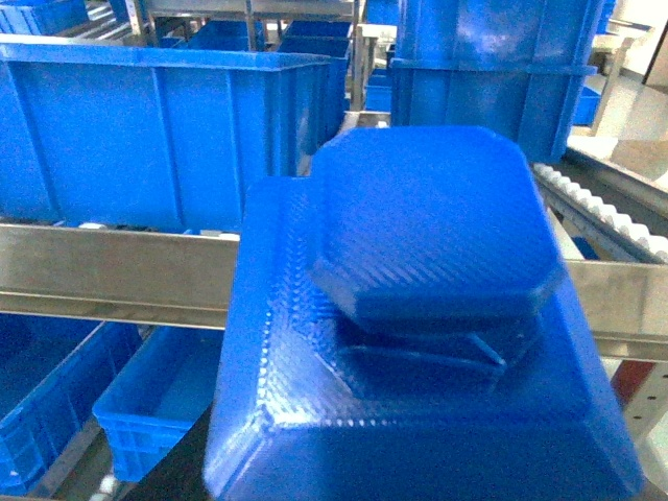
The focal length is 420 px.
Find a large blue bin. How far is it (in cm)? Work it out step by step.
Pixel: (544, 31)
Opposite edges: (398, 32), (594, 32)
Size in pixels = 594 - 398 = 196 px
Real size: about 31.4 cm
Distance from the camera = focal length * real size / size in pixels = 420 * 31.4 / 196 = 67.3 cm
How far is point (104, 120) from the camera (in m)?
0.388
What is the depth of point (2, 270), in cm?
40.2
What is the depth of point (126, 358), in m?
0.990
